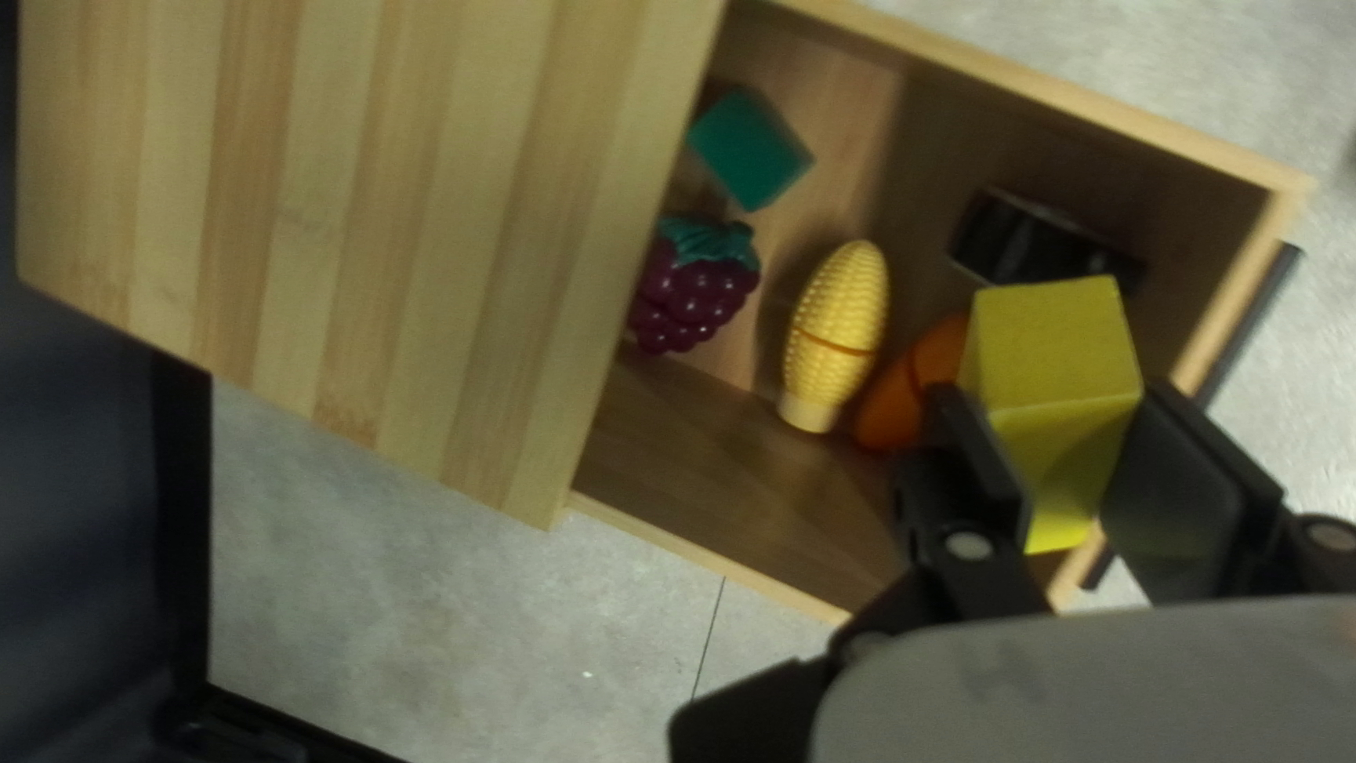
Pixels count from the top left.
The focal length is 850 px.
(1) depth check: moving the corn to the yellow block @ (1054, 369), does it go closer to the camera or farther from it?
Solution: closer
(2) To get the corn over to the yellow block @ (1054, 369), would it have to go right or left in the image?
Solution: right
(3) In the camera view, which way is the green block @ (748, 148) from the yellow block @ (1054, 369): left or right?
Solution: left
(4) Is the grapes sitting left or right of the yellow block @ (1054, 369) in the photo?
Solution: left
